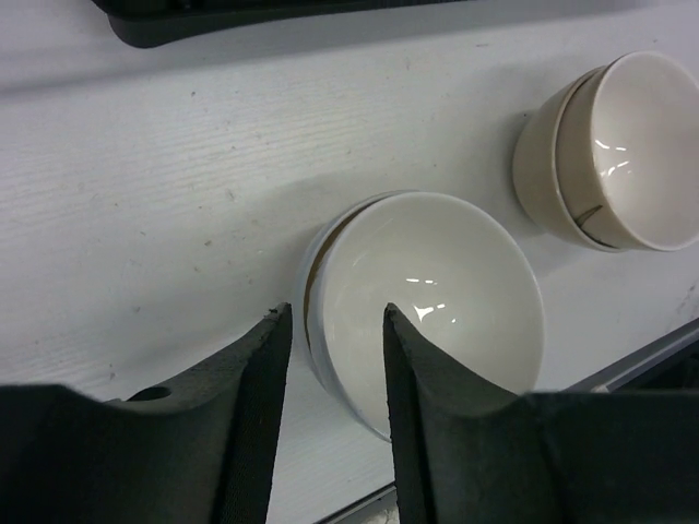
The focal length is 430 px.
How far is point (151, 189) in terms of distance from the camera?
22.2 centimetres

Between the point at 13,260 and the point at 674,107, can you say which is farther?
the point at 674,107

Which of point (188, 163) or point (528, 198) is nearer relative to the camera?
point (188, 163)

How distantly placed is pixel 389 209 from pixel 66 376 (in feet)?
0.60

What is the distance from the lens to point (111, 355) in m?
0.22

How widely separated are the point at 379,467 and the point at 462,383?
22.9 cm

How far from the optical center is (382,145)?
272 mm

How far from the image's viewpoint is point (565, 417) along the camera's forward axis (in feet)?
0.11

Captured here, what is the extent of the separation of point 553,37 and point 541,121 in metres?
0.10

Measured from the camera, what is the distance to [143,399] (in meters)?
0.07

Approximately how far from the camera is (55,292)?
20.8cm

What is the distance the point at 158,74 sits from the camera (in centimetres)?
22.1

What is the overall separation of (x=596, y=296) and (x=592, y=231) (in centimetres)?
12.8

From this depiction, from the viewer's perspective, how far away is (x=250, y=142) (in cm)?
24.0

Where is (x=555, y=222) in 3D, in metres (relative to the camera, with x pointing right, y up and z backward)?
(0.126, 0.027, -0.269)

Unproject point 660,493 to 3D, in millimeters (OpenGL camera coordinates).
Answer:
(21, -16, -30)

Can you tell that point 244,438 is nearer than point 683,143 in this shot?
Yes

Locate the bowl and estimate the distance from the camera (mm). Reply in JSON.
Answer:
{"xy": [438, 295], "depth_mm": 237}
